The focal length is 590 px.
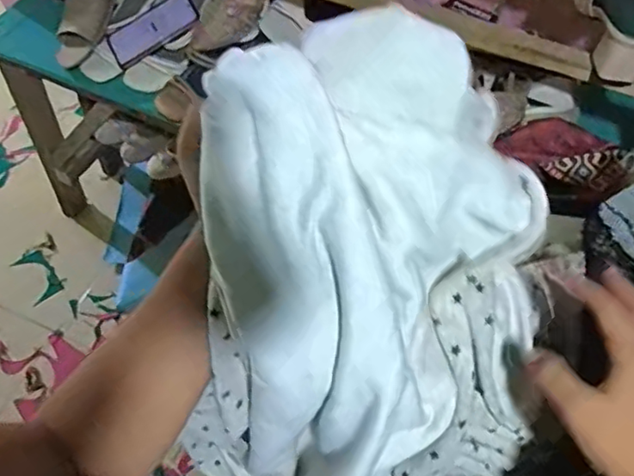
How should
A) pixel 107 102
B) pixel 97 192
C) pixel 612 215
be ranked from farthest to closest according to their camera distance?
pixel 97 192
pixel 107 102
pixel 612 215

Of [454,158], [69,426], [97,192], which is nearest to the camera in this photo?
[454,158]

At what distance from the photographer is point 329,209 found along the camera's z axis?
25.2 cm

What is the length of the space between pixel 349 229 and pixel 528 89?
0.749m

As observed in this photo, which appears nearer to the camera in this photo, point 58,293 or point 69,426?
point 69,426

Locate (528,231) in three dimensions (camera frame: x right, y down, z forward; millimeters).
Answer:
(113, -4, 314)

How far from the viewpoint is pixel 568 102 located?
0.891 meters

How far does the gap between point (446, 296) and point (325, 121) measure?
0.542ft

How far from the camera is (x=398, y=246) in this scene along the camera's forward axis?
276 mm

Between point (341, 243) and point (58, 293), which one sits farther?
point (58, 293)

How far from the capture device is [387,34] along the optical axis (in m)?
0.257

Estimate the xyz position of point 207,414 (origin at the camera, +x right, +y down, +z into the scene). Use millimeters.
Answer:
(-86, 138, 471)

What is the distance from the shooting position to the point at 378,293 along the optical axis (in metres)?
0.279

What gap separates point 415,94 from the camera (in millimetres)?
254

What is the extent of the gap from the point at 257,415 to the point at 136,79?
855mm

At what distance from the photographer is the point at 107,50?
3.423ft

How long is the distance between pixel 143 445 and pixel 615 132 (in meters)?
0.963

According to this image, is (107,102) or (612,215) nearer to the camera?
(612,215)

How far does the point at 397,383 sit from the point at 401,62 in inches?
6.57

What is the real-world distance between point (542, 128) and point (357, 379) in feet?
2.124

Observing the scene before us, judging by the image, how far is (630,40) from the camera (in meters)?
0.694

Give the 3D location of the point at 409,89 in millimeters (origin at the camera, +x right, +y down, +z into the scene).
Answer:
(40, -65, 253)

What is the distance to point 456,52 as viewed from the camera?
0.852ft
